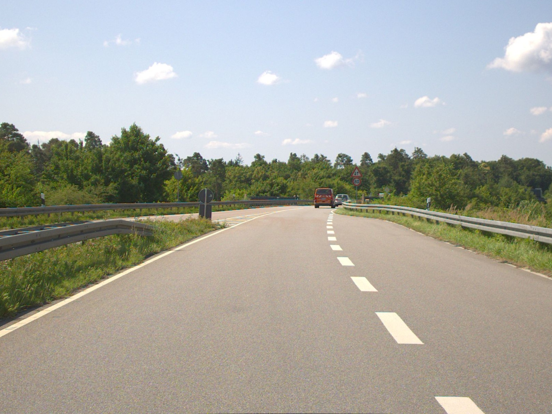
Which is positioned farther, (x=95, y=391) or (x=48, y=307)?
(x=48, y=307)

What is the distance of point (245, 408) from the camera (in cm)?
820

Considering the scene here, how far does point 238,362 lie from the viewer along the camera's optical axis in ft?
34.0

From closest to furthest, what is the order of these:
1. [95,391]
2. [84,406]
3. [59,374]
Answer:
[84,406]
[95,391]
[59,374]

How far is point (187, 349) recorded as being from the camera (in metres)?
11.2

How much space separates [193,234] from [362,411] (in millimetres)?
27310

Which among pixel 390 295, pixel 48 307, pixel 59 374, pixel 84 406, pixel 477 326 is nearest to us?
pixel 84 406

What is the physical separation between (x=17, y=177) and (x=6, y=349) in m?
45.8

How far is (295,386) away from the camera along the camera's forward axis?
361 inches

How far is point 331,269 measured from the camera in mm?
22086

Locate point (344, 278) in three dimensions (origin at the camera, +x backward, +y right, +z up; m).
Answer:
(-19.80, 1.14, -1.20)

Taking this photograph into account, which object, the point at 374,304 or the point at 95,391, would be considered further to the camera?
the point at 374,304

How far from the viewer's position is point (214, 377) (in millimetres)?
9471

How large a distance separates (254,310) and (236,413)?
666 cm

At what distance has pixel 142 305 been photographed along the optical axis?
49.8ft

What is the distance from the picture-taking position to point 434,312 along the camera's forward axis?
14694 mm

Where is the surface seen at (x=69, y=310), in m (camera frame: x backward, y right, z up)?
(-14.60, -2.54, -1.26)

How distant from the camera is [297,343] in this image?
11627 mm

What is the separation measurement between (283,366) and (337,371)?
1.66 feet

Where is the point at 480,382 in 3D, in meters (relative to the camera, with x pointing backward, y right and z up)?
(-9.51, 1.65, -1.41)

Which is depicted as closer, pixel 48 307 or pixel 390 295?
pixel 48 307

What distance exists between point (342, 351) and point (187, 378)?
2.12m

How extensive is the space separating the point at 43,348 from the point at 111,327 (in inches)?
66.9
